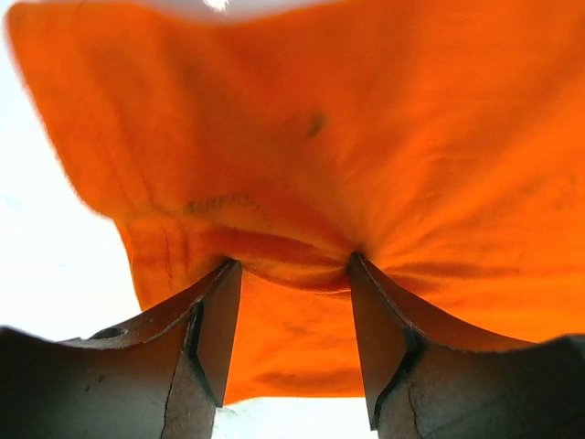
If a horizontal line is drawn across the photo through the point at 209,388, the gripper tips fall above it.
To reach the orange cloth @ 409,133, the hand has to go right.
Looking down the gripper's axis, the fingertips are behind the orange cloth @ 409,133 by 0.01 m.
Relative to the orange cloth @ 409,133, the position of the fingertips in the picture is lower.
